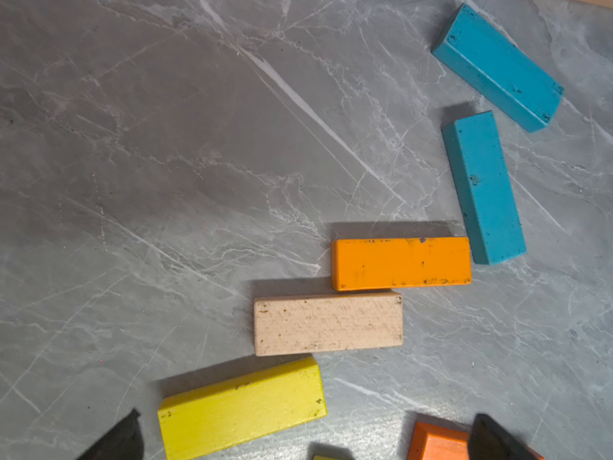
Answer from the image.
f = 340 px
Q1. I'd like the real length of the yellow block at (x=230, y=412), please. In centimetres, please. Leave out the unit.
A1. 8.7

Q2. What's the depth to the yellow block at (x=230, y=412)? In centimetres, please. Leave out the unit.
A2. 18.1

